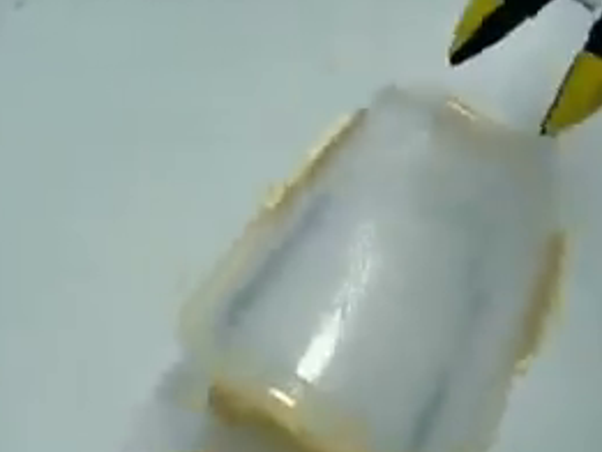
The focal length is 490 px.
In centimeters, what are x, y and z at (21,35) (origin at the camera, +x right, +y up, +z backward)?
(-22.0, 14.9, -31.5)

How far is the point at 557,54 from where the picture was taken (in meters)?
0.487

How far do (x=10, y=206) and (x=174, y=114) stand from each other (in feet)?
0.380

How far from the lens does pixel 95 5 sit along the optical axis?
352mm

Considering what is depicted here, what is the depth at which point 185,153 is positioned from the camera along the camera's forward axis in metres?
0.277

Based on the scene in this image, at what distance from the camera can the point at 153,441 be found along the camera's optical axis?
182 millimetres

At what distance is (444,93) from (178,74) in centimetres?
20.5

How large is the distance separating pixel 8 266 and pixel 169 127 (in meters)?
0.127

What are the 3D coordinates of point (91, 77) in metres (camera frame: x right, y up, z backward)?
(-0.144, 0.101, -0.299)

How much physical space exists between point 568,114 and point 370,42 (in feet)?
0.739

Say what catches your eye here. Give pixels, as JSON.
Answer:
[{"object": "clear plastic food container", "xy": [381, 284]}]

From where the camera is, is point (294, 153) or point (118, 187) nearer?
point (118, 187)

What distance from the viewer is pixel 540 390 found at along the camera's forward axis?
0.233 meters

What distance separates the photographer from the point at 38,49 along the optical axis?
1.010 ft

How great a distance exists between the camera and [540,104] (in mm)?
403

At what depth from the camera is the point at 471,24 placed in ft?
0.774

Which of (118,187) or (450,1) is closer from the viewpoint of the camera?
(118,187)

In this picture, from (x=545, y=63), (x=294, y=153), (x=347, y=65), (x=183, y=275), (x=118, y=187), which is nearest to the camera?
(x=183, y=275)
